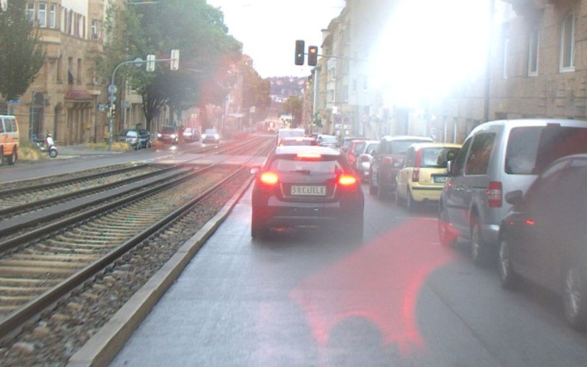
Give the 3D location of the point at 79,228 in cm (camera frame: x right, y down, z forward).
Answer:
(-352, 69, 1768)

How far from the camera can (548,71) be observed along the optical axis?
95.6ft

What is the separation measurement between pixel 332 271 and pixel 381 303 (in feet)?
7.86

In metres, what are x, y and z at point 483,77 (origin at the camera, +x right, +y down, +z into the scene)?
(6.99, -3.71, 39.10)

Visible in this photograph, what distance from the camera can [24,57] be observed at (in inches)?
1859

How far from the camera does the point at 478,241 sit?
13986 millimetres

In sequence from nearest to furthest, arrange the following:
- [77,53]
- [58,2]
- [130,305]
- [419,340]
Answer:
[419,340]
[130,305]
[58,2]
[77,53]

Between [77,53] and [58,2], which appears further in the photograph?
[77,53]

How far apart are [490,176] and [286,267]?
110 inches

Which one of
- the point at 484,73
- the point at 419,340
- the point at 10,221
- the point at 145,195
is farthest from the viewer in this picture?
the point at 484,73

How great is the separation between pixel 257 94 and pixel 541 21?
55.7 ft

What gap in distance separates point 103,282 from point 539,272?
470cm

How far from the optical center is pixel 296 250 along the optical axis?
1577cm

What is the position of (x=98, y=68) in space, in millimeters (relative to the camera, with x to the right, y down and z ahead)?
(-13757, -7724, 75331)

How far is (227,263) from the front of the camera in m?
13.4

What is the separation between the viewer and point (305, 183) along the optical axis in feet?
52.4

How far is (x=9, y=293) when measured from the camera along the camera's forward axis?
1115cm

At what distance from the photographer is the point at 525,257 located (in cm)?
1093

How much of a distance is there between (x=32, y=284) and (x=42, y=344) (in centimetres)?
363

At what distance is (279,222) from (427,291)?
5.01 m

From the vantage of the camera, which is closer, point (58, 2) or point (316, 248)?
point (316, 248)

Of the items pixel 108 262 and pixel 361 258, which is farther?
pixel 361 258

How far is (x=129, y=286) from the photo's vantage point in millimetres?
11032
